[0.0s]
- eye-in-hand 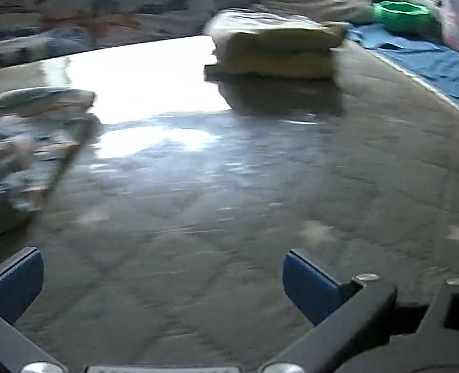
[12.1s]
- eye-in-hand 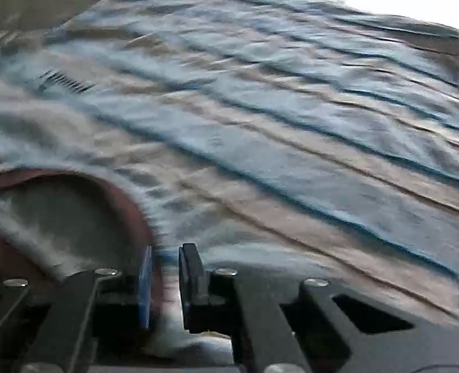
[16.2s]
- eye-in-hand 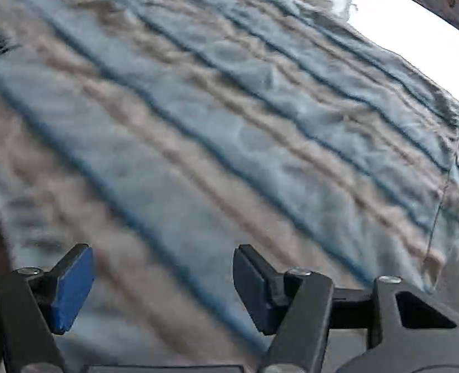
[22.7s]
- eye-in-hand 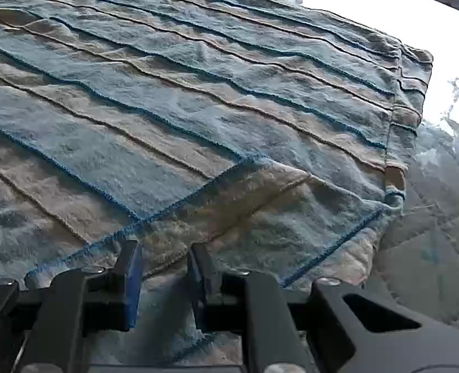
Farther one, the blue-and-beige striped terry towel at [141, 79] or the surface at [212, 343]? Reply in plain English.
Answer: Probably the blue-and-beige striped terry towel at [141, 79].
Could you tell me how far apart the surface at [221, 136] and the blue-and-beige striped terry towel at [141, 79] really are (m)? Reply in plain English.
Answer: Estimated: 0.079 m.
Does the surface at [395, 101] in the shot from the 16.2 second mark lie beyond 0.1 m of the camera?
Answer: yes
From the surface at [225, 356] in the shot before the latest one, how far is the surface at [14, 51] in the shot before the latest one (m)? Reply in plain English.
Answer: Just about 0.225 m.
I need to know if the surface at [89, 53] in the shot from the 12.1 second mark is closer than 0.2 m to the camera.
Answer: no
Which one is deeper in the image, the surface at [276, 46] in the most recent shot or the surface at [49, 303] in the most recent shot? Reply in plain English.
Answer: I'd go with the surface at [276, 46] in the most recent shot.
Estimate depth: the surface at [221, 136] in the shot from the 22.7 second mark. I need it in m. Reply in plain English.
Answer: Somewhere near 0.234 m.
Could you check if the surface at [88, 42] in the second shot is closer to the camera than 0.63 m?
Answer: yes
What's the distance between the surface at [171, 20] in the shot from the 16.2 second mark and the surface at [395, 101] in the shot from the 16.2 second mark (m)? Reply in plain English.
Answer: The distance is about 0.192 m.
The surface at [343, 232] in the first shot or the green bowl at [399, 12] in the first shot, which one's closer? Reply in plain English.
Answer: The surface at [343, 232] in the first shot is closer to the camera.
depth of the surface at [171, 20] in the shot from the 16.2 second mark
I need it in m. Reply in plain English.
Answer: It's about 0.306 m away.
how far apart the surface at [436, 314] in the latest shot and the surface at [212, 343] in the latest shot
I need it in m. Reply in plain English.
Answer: Approximately 0.111 m.
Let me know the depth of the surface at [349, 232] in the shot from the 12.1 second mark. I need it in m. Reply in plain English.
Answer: It's about 0.214 m away.
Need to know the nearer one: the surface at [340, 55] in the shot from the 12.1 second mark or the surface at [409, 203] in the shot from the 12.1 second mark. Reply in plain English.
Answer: The nearer one is the surface at [409, 203] in the shot from the 12.1 second mark.
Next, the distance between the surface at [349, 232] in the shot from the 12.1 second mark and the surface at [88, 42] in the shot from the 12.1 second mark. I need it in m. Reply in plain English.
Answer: Best guess: 0.302 m.
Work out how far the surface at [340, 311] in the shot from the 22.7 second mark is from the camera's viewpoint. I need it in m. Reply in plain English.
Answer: 0.081 m from the camera.
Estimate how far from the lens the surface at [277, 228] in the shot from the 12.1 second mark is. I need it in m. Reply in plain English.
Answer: It's about 0.215 m away.
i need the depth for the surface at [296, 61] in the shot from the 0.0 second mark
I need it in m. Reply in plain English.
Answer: Approximately 0.440 m.
